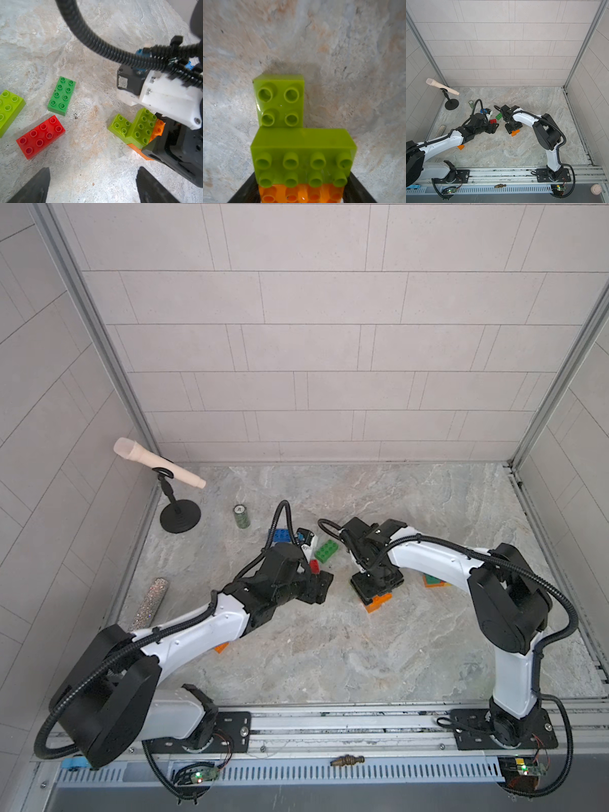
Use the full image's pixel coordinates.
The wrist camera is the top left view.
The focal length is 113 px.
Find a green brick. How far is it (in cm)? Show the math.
Location: (61, 96)
Opposite edges: (55, 113), (67, 78)
Span in the image = √((67 - 55)² + (113 - 78)²) = 37 px
Real span ≈ 6.5 cm
Distance from the camera = focal length × real span / span in the image = 113 × 6.5 / 37 = 19.9 cm
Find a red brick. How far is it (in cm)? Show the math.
Location: (41, 137)
Opposite edges: (34, 127), (47, 146)
Span in the image = √((47 - 34)² + (146 - 127)²) = 23 px
Real span ≈ 3.2 cm
Distance from the camera = focal length × real span / span in the image = 113 × 3.2 / 23 = 15.7 cm
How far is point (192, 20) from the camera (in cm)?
8.6
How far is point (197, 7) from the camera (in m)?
0.085
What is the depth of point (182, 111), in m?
0.120
